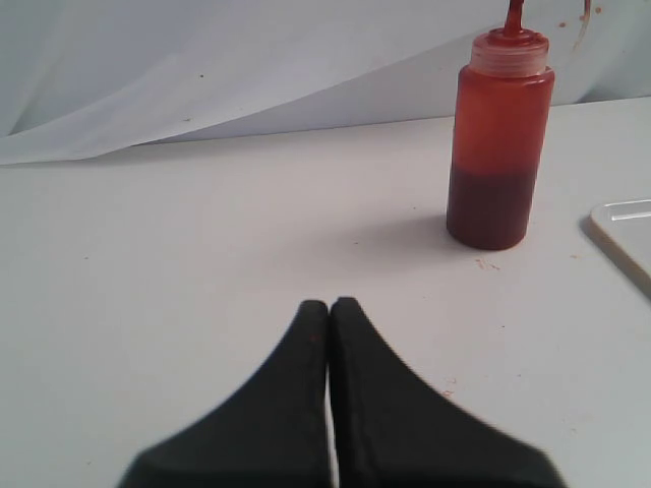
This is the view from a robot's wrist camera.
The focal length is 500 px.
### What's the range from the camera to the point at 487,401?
32.2 centimeters

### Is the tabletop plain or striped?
Plain

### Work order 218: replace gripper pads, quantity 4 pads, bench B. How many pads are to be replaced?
4 pads

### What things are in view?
A red squeeze bottle, part of a white tray-like object, a white table and a dark gripper

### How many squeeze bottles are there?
One

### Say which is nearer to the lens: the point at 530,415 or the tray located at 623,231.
The point at 530,415

